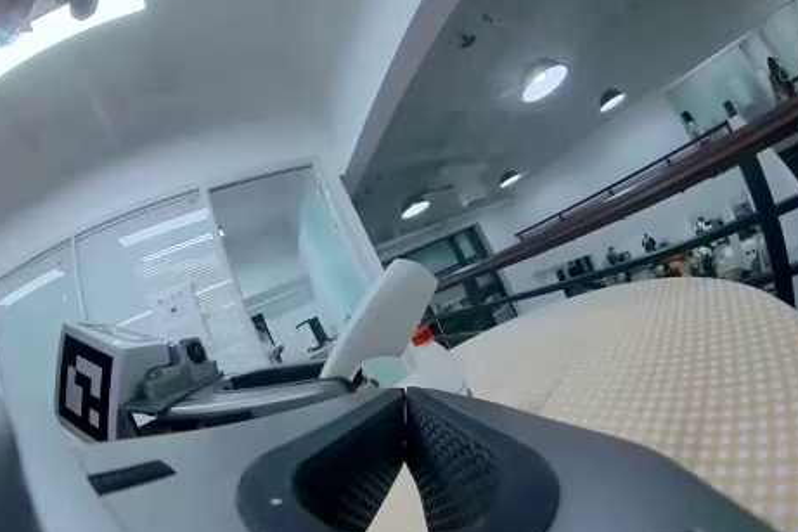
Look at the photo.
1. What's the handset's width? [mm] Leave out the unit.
33
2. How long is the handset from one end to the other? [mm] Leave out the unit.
71
